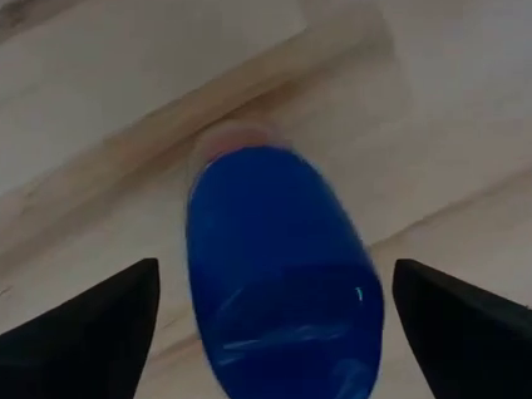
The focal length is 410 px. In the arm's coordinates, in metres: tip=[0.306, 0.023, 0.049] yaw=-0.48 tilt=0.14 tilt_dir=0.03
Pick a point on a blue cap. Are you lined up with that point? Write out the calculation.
Blue cap: at (279, 291)
Where the gripper would land: (282, 279)
Offset right in the picture ~ -0.007 m
Offset up in the picture ~ 0.013 m, ignoring height (the point only appears below the landing spot because of the viewpoint)
Picture right, in the arm's axes = (cos(yaw), sin(yaw)) = (cos(-0.48), sin(-0.48)) = (0.887, -0.462)
Picture up, in the arm's axes = (-sin(yaw), cos(yaw)) = (0.462, 0.887)
Move = offset right * picture right + offset up * picture up = -0.007 * (0.887, -0.462) + 0.013 * (0.462, 0.887) = (0.000, 0.015) m
Target = tip + move = (0.306, 0.023) + (0.000, 0.015) = (0.306, 0.038) m
Length of the move = sqrt(0.000**2 + 0.015**2) = 0.015 m
Lined up (within 0.02 m)? 0.015 < 0.02, so yes
